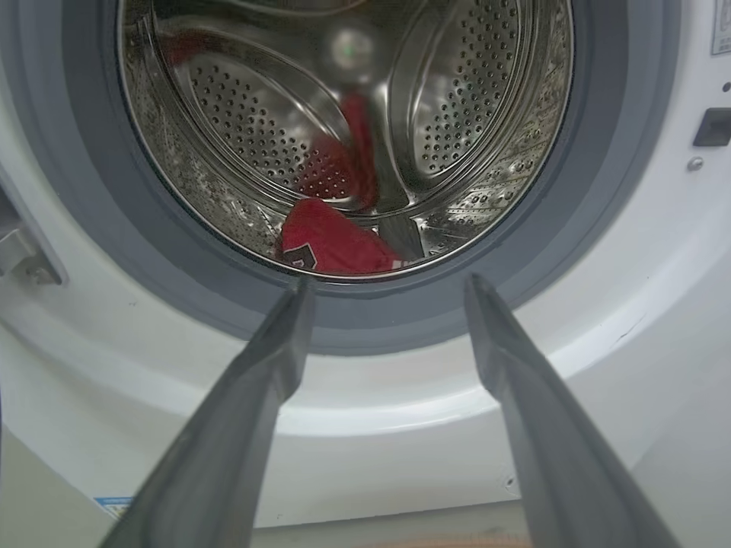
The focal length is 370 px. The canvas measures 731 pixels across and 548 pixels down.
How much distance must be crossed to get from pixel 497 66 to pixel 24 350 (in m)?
0.606

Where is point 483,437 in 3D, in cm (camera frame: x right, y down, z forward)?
(11.2, 15.6, 35.1)

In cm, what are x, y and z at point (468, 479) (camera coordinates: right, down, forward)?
(11.6, 23.1, 41.4)

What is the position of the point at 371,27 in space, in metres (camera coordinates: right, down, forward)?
(0.008, -0.324, 0.479)

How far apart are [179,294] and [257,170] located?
1.276 ft

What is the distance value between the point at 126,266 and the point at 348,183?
1.394 ft

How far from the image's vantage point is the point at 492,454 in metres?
0.376

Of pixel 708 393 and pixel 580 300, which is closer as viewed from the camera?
pixel 580 300

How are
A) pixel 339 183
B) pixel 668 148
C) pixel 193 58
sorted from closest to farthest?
pixel 668 148 → pixel 193 58 → pixel 339 183

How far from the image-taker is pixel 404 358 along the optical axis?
0.304 meters

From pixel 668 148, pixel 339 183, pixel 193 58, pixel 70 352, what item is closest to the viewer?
pixel 668 148

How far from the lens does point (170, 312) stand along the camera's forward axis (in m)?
0.261

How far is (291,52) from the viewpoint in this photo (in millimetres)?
492

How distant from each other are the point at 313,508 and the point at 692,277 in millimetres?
440

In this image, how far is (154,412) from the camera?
0.296 meters

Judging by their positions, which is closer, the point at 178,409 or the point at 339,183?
the point at 178,409

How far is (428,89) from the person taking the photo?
533 mm

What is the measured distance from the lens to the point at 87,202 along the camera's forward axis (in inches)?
8.24

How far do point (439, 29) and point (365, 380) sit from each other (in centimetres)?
46.4

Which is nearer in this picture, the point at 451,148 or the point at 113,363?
the point at 113,363

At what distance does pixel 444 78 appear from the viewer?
525 millimetres

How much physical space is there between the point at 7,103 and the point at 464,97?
517 mm

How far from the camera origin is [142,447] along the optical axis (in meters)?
0.328
